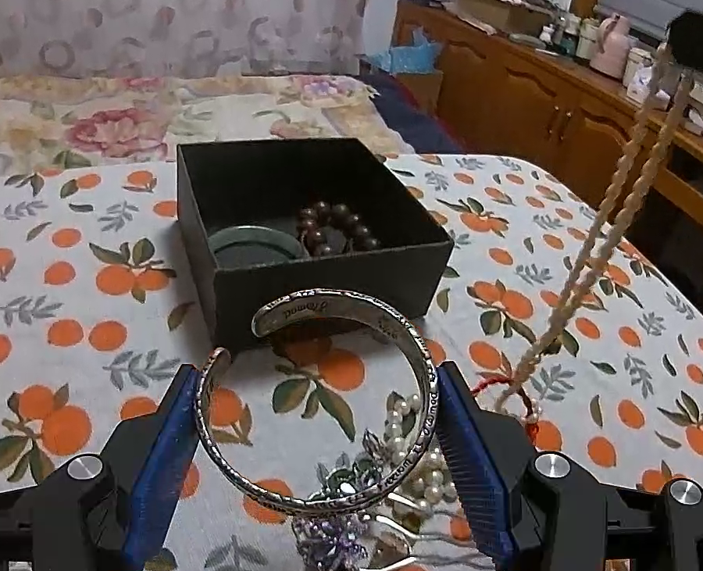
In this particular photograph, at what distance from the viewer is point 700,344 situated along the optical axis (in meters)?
0.326

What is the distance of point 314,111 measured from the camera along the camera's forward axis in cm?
125.9

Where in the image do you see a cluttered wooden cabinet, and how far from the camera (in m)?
(540, 88), 1.510 m

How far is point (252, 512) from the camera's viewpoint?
18.0cm

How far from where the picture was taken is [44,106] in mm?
1016

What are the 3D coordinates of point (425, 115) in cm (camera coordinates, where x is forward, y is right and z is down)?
(135.5, 22.4, -50.2)

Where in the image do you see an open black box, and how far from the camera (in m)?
[399,268], 0.248 m

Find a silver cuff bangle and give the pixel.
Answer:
(321,416)

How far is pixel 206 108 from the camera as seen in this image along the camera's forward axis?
1.157 m

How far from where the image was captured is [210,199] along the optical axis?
30.4 centimetres

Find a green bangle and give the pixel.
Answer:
(258,248)

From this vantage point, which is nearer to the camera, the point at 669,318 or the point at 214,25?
the point at 669,318

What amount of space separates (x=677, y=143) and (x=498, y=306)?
4.002 feet

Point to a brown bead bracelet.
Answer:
[337, 225]

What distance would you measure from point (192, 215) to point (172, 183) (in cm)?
12.6

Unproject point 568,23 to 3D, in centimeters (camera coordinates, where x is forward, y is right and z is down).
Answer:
(163.7, 92.6, -106.6)

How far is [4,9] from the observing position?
133.1 centimetres

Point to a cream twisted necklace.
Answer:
(626, 205)

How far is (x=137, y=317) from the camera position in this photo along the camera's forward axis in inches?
9.58

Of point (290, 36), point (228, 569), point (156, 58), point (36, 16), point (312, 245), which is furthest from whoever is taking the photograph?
point (290, 36)

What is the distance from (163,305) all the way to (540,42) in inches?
72.50

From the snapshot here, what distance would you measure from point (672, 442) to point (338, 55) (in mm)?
2210

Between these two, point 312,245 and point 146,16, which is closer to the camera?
point 312,245
